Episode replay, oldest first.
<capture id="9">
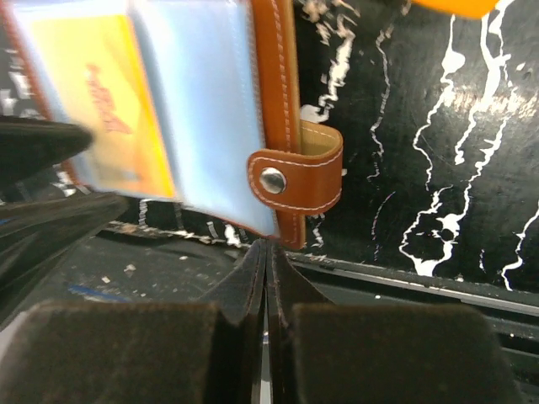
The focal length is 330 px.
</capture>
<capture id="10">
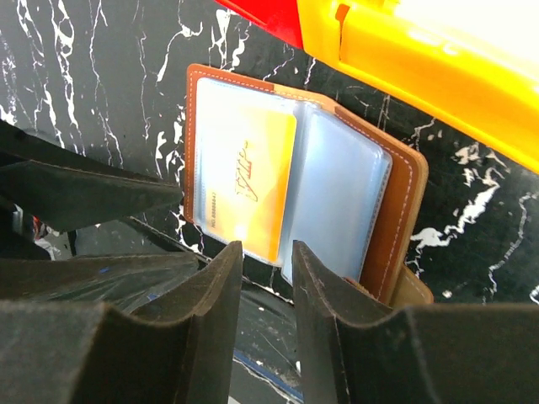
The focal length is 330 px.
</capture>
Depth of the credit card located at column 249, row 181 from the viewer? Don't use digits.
Eighteen centimetres
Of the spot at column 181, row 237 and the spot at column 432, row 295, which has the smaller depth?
The spot at column 432, row 295
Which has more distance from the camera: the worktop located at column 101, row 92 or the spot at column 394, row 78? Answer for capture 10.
The worktop located at column 101, row 92
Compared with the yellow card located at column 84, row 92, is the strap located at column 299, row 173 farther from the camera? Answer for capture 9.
No
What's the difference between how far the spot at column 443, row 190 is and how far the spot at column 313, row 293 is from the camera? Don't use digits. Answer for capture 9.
Six centimetres
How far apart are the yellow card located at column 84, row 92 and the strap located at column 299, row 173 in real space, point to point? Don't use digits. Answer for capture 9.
Twelve centimetres
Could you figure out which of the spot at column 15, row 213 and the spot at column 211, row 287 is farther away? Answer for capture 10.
The spot at column 15, row 213
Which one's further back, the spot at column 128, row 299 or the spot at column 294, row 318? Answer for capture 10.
The spot at column 294, row 318
